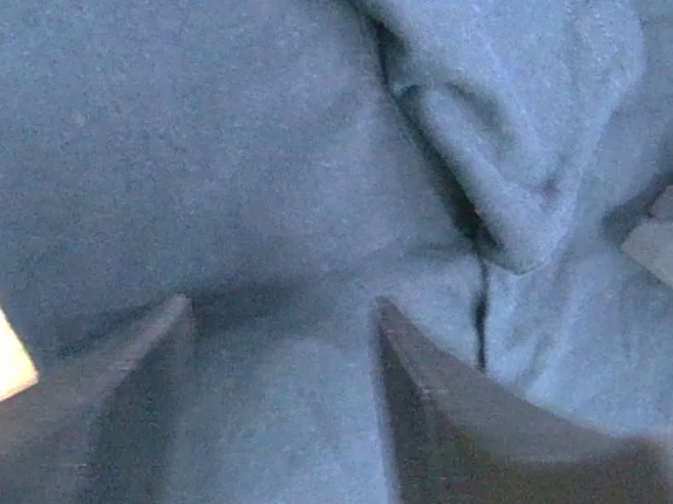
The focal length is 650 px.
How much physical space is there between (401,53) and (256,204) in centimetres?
5.5

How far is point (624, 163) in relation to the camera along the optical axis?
0.237 meters

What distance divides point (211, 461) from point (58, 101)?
0.095 meters

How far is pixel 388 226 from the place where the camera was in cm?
18.1

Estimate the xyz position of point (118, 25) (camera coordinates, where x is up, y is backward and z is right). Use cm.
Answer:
(4.7, -13.0, -4.5)

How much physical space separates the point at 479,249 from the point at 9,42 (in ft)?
0.463

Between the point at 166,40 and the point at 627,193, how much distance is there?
7.00 inches

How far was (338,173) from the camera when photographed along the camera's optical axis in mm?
167

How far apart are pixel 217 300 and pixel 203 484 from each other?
0.157ft

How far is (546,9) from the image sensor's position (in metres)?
0.196

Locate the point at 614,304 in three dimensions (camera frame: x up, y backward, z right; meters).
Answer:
(-0.019, -0.248, 0.104)

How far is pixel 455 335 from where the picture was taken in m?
0.135

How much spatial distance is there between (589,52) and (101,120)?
0.157 m

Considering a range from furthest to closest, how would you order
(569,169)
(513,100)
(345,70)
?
(569,169) → (513,100) → (345,70)

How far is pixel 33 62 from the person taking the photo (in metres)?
0.123

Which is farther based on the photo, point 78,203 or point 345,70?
point 345,70

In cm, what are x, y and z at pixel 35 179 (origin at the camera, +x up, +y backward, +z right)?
(1.5, -12.8, -6.1)

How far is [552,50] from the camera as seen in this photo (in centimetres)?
20.0

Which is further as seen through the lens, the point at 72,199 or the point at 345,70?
the point at 345,70

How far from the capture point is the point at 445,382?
115mm

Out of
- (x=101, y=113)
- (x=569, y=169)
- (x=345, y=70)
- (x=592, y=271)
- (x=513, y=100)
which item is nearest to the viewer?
(x=101, y=113)

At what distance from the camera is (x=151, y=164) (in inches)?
5.52
